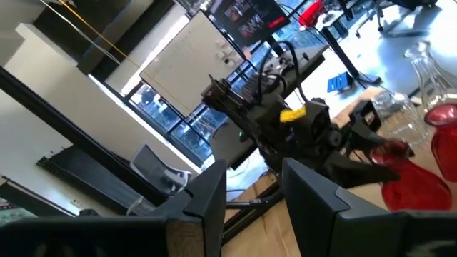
In the wrist camera view, aligning the jaws with the vase located at <419, 192> takes a move of 8.0 inches to the right and 4.2 inches down.
From the fingertips, the distance to the small yellow label comes to 9.5 inches.
For the fingertips to be even with the vase located at <419, 192>, the arm must advance 4.9 inches.
